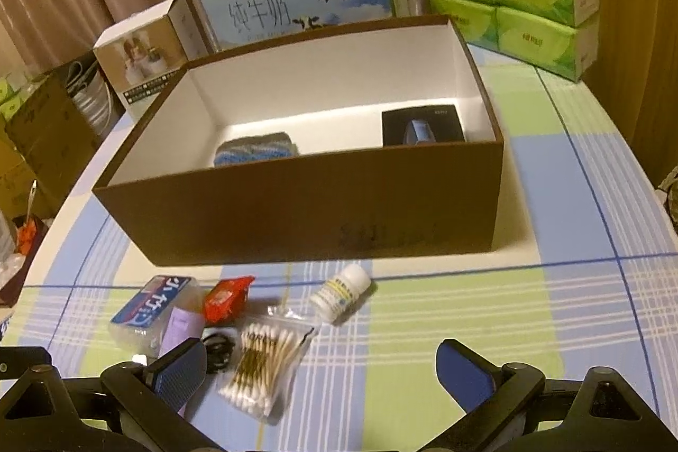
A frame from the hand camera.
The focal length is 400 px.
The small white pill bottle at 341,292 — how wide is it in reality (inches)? 1
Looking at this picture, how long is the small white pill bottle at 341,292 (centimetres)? 5
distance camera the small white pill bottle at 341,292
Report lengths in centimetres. 31
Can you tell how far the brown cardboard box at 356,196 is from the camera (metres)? 0.29
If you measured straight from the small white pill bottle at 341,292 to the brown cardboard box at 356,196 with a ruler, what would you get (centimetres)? 8
